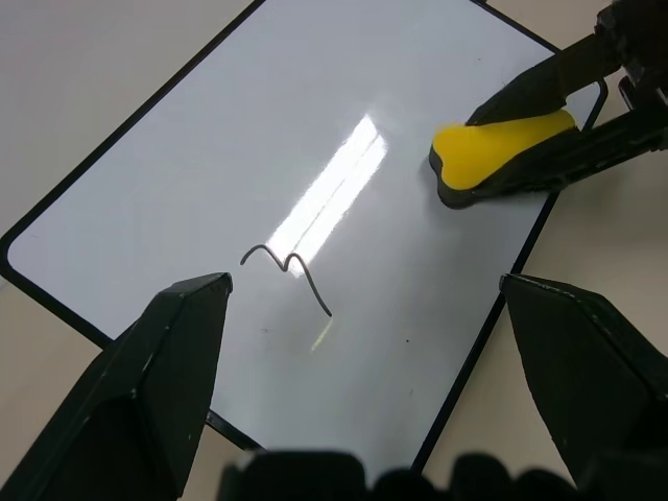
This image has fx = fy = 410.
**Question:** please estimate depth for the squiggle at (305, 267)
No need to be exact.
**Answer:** 18 cm

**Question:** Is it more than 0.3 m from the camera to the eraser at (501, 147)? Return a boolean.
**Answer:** False

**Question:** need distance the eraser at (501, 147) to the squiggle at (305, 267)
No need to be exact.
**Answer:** 10 cm

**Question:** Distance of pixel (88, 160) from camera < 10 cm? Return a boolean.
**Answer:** False

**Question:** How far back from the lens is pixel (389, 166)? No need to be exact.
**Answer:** 21 cm

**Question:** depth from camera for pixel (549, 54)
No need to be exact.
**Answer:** 24 cm

